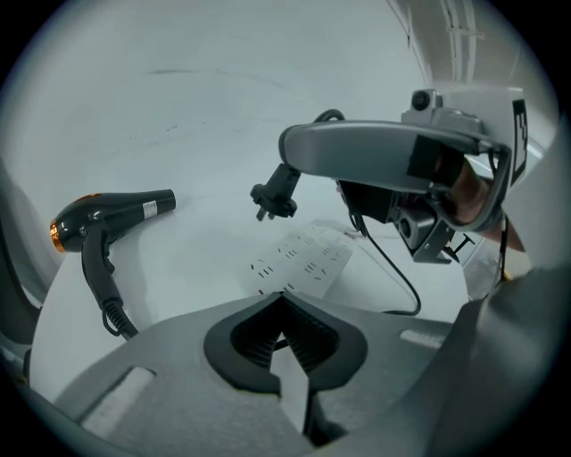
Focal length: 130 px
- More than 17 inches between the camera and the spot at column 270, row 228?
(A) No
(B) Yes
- A
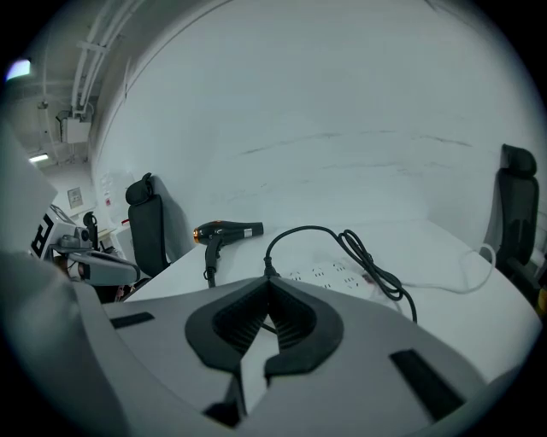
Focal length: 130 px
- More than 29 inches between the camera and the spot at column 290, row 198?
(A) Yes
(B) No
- B
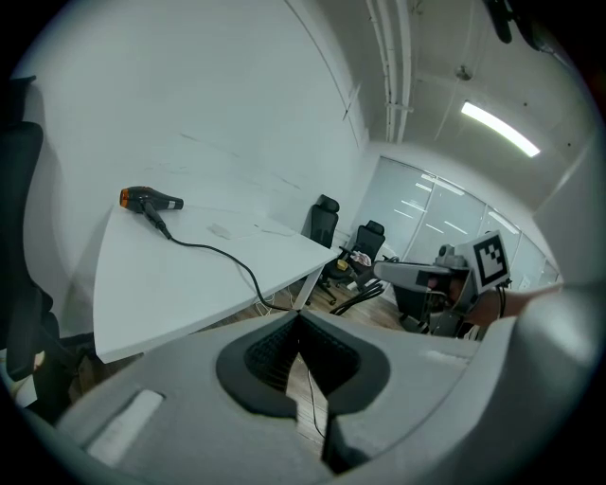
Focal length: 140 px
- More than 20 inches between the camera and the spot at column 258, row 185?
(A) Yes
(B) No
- A
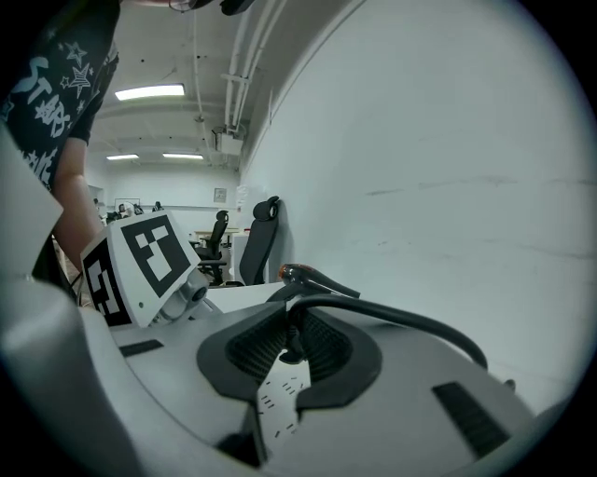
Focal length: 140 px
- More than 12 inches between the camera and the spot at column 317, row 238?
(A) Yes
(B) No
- A
